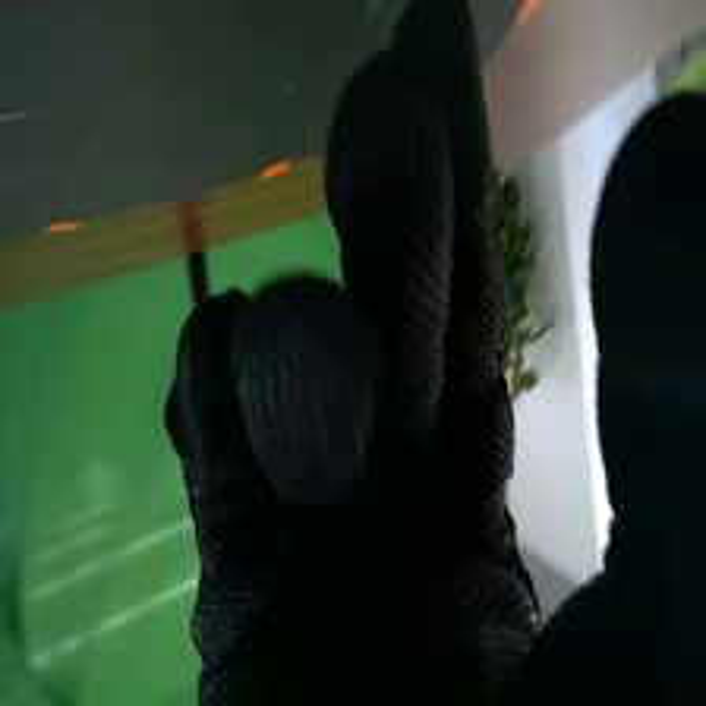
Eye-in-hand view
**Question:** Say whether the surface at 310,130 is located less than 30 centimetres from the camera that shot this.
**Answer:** yes

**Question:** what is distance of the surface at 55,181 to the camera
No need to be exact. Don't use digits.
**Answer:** twenty-one centimetres

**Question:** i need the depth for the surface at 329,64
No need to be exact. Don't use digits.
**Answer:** twenty-one centimetres

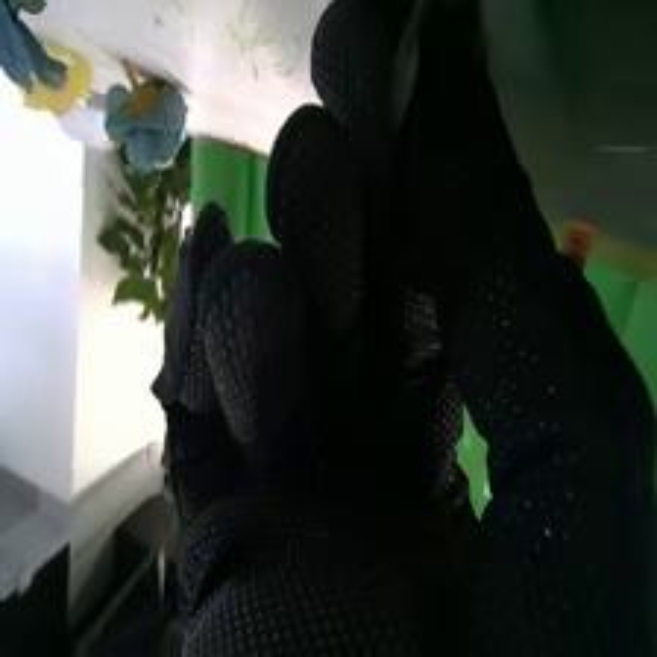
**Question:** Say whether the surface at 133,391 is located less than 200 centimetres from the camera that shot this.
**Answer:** no

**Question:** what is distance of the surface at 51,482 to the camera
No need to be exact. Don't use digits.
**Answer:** two hundred fifty-six centimetres

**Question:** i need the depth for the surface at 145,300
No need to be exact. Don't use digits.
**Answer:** two hundred fifty-seven centimetres

